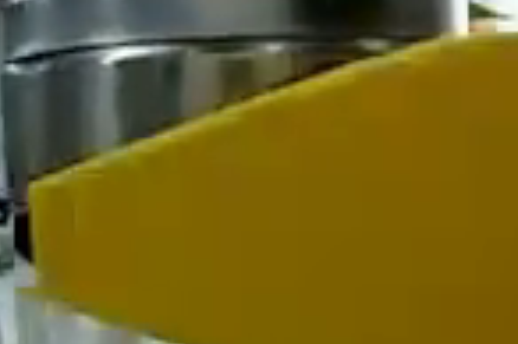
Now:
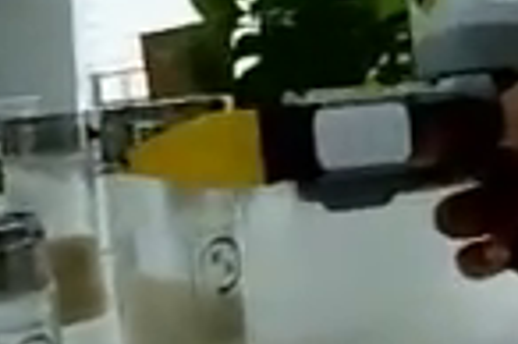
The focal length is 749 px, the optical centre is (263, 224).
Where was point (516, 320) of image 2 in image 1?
out of view
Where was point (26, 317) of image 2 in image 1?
out of view
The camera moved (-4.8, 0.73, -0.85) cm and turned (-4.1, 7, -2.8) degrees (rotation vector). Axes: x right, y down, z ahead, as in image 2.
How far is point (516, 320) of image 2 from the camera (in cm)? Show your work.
In image 1: out of view, so can't triangulate
Depth by eye ~ 36.9 cm
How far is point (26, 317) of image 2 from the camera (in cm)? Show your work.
In image 1: out of view, so can't triangulate
Depth by eye ~ 22.3 cm
